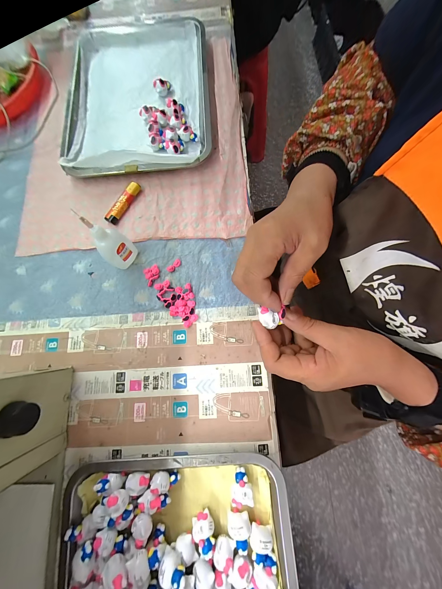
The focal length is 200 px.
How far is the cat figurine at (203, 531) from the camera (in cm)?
23.4
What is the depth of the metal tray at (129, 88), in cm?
37.0
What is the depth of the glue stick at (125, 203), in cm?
33.8
